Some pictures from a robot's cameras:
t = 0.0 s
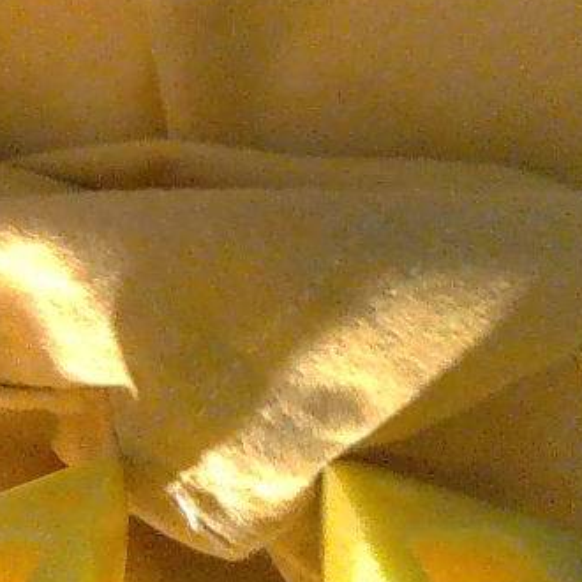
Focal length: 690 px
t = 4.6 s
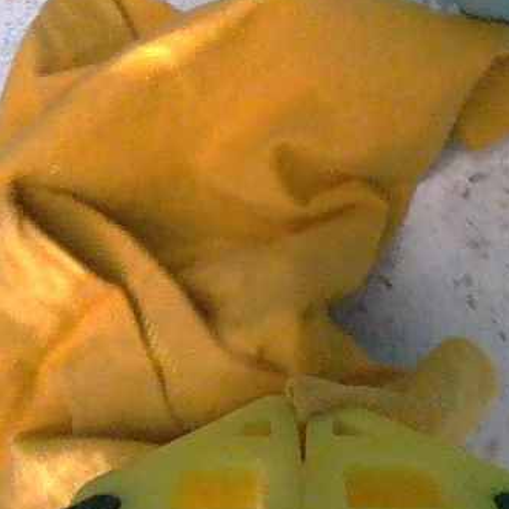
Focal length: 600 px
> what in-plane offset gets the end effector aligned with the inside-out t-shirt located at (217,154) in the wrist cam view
left 2.1 cm / up 1.9 cm
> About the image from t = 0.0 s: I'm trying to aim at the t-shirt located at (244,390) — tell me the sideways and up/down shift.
right 0.3 cm / up 1.0 cm
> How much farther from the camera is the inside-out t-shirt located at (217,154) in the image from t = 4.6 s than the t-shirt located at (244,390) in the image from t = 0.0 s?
4.8 cm
